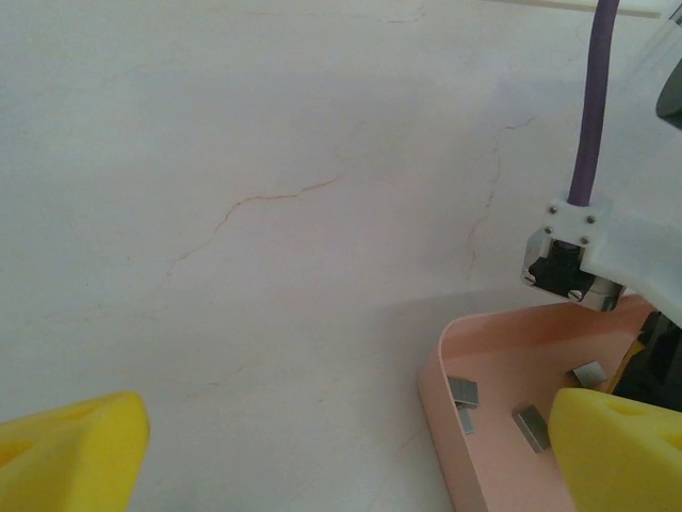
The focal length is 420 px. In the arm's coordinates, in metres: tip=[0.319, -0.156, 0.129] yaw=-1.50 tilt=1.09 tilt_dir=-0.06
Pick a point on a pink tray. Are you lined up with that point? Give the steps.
Pink tray: pixel (519, 354)
Spot straight below the gripper: (284, 483)
Offset right in the image ≈ 0.131 m
Offset up in the image ≈ 0.070 m
Image right, in the arm's axes = (cos(yaw), sin(yaw)) = (cos(-1.50), sin(-1.50)) = (0.071, -0.997)
Image up, in the arm's axes = (-sin(yaw), cos(yaw)) = (0.997, 0.071)
Move = offset right × image right + offset up × image up = 0.131 × (0.071, -0.997) + 0.070 × (0.997, 0.071) = (0.079, -0.126) m
New position = tip + move = (0.319, -0.156) + (0.079, -0.126) = (0.398, -0.282) m
Length of the move = √(0.079² + (-0.126)²) = 0.149 m
Lined up (within 0.02 m)? 0.149 ≥ 0.02, so no
